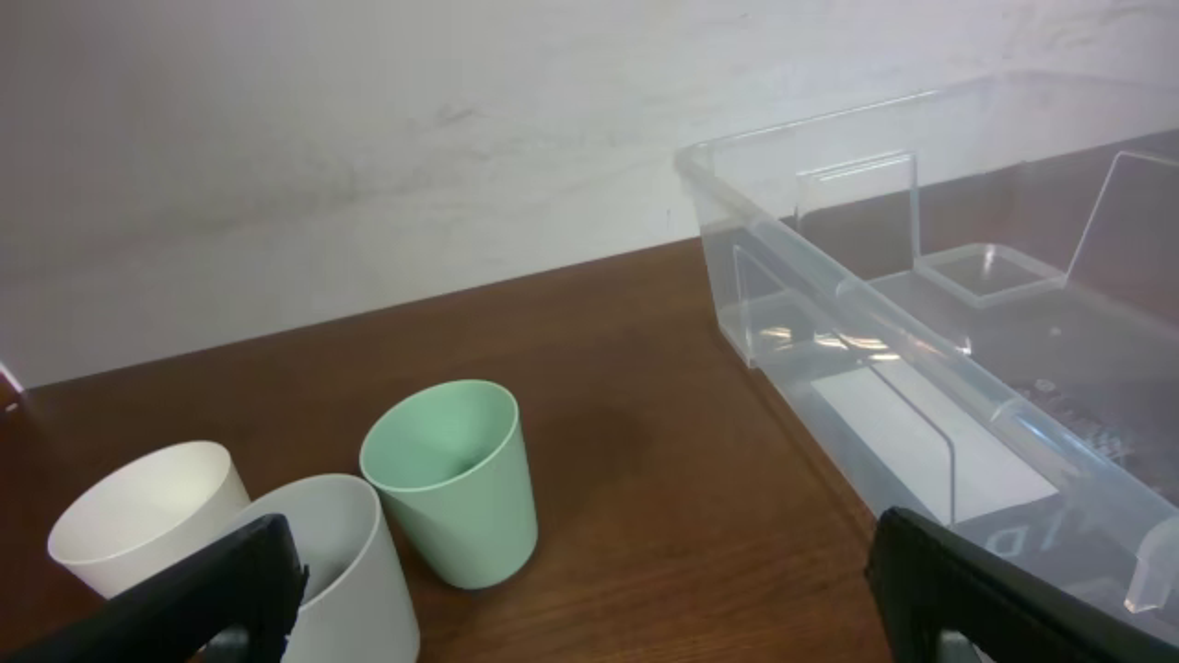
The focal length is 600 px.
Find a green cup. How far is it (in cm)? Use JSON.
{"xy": [444, 461], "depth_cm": 32.6}
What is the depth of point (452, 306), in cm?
60.3
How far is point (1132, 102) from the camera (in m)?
0.364
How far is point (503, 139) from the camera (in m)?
0.576
